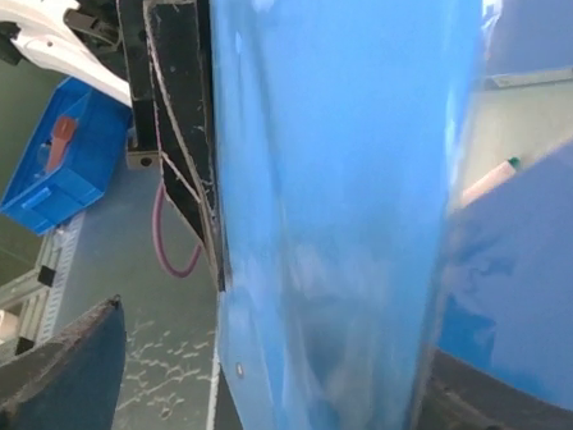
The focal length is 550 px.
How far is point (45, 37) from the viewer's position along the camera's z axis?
0.499 meters

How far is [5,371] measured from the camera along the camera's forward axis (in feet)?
0.292

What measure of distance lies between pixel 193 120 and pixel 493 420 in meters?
0.188

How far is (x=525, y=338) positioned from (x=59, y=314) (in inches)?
24.98

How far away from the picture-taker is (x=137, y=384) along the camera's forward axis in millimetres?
587

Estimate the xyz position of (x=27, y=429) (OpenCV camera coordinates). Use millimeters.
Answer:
(-40, 33, 79)

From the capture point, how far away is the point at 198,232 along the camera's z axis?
266 millimetres

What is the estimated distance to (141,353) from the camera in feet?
1.997

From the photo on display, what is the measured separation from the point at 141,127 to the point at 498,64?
0.336 m

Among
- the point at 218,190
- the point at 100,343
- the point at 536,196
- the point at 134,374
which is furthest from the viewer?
the point at 134,374

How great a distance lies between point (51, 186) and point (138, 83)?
657 mm

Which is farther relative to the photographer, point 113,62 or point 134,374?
point 134,374

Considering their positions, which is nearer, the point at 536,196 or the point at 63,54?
the point at 536,196

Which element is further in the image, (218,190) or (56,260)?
(56,260)

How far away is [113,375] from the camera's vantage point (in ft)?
0.443

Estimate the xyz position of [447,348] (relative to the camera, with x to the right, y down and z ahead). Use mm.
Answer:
(114, 96, 401)

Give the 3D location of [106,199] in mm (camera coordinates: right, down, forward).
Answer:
(-288, -25, 864)

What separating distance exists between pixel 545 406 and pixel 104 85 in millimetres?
532

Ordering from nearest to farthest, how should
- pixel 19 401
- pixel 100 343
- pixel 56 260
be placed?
pixel 19 401, pixel 100 343, pixel 56 260

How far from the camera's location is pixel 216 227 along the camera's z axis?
233mm

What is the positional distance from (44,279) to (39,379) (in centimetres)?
82.8

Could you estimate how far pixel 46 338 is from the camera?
76.3 centimetres

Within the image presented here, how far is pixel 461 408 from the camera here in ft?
0.265
